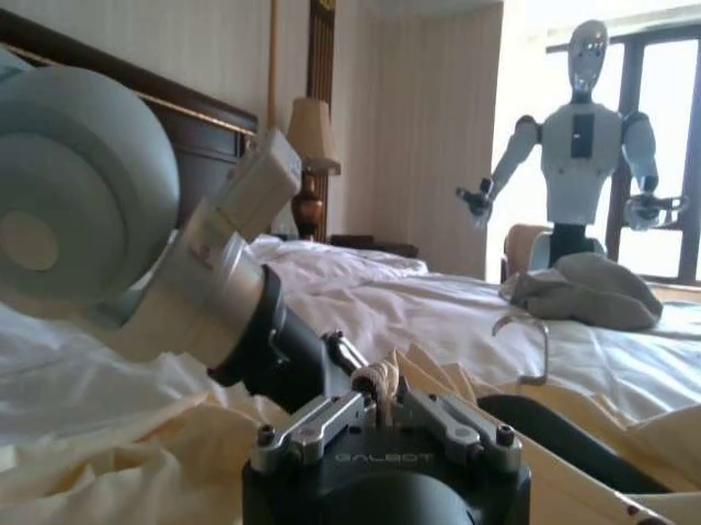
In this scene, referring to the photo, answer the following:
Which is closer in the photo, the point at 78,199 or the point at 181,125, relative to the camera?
the point at 78,199

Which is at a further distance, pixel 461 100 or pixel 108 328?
pixel 461 100

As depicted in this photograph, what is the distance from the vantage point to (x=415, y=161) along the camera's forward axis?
3.497 metres

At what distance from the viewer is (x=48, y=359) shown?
47.5 centimetres

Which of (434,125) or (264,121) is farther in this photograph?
(434,125)

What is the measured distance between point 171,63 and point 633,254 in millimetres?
4352

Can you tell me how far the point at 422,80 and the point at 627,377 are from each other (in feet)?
10.936

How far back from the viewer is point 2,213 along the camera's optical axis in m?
0.167

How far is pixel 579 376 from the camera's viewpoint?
48.3 cm

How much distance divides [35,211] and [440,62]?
3.636 meters

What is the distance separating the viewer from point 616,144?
1.434 meters

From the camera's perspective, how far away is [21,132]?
16.9 cm

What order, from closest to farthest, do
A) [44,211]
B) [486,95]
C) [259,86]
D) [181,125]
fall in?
1. [44,211]
2. [181,125]
3. [259,86]
4. [486,95]

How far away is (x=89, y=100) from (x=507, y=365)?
0.514 metres

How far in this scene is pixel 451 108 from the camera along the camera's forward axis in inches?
131.18

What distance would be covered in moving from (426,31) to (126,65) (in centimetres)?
275.6

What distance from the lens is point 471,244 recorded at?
322.7 centimetres

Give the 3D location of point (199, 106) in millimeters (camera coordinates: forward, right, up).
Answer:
(1792, -779, 621)

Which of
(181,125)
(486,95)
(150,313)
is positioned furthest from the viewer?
(486,95)

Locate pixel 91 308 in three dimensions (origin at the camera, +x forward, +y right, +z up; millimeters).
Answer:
(204, -152, -17)

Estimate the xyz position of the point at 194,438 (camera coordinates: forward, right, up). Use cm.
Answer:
(27.2, -12.2, -9.7)

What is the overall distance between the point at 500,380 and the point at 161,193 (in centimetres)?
43.4

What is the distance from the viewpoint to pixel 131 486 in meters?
0.226
